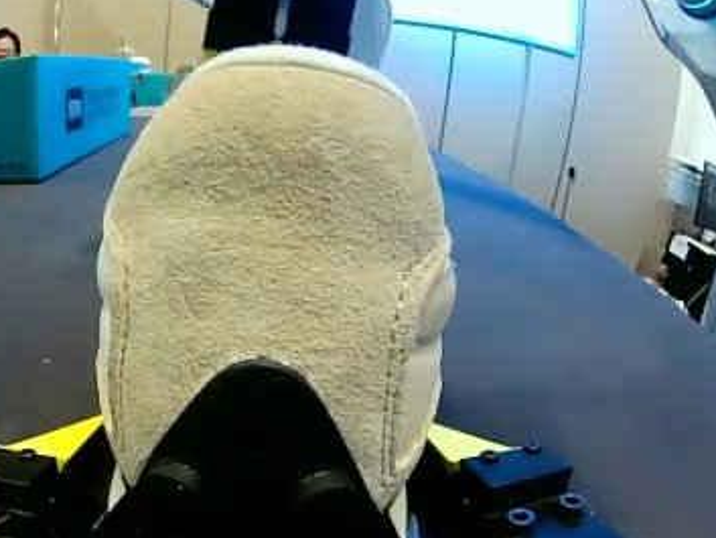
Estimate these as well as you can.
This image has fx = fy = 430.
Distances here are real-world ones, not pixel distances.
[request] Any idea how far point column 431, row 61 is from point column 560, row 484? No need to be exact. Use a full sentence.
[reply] A string stretched from point column 431, row 61 to point column 560, row 484 would measure 2.31 metres.
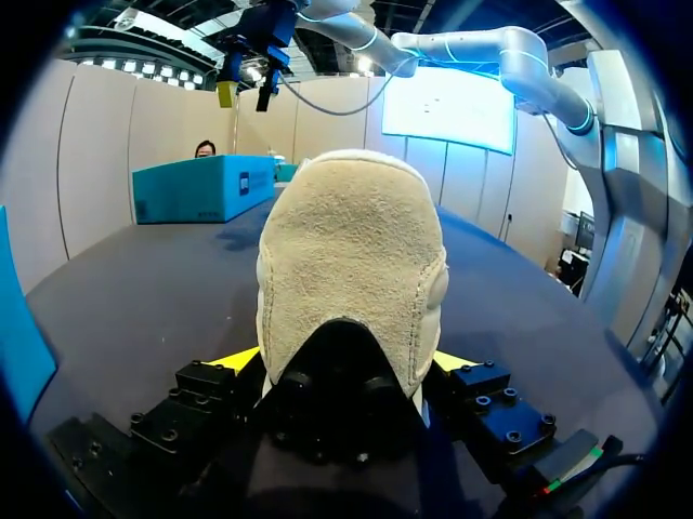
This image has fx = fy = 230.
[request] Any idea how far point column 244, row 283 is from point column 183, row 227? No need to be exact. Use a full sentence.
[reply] A string stretched from point column 244, row 283 to point column 183, row 227 would measure 0.30 metres.
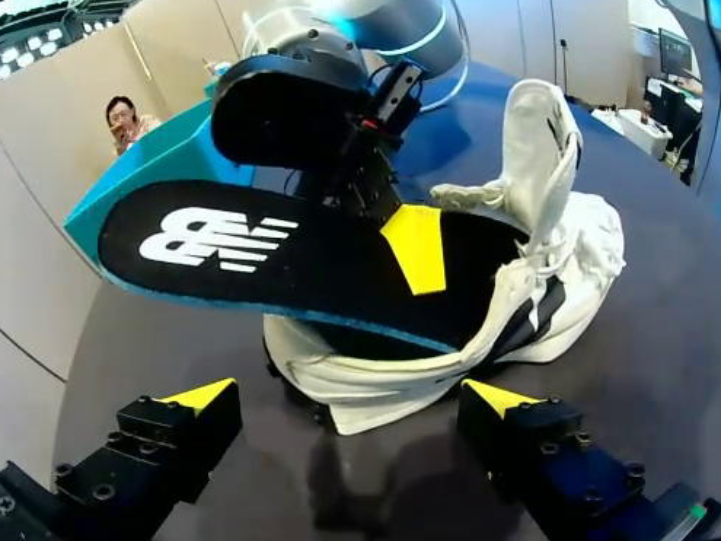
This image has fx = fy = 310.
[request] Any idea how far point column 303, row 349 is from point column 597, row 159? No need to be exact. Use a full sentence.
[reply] A string stretched from point column 303, row 349 to point column 597, row 159 would measure 0.45 metres.
